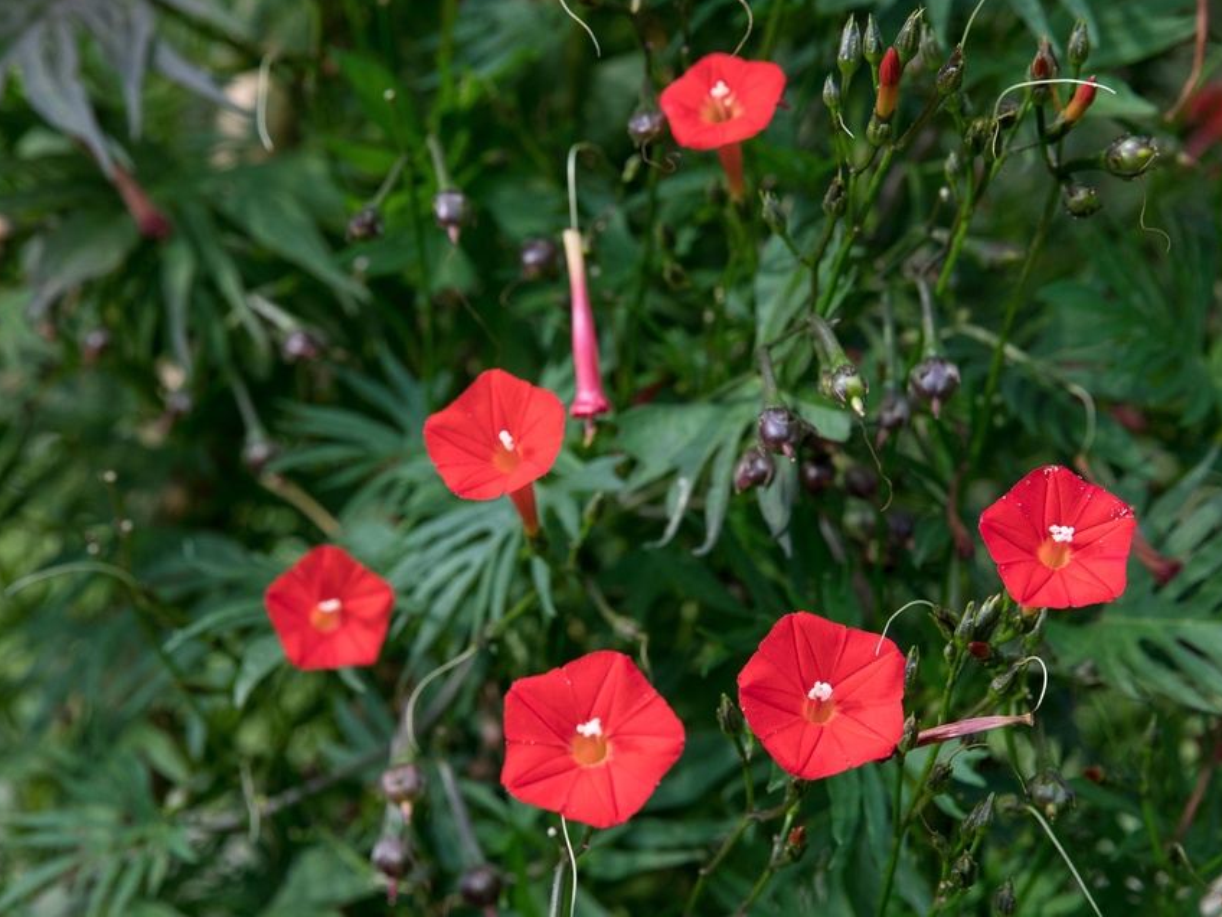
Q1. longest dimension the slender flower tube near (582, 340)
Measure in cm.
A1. The physical length of the slender flower tube near (582, 340) comes to roughly 3.8cm.

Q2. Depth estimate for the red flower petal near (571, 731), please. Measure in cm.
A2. The red flower petal near (571, 731) sits 32.5cm from the camera.

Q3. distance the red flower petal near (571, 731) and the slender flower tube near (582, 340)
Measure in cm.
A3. Taking depth into account, the red flower petal near (571, 731) and the slender flower tube near (582, 340) are 7.0cm apart.

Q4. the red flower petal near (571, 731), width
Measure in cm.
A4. The real-world width of the red flower petal near (571, 731) is close to 2.8cm.

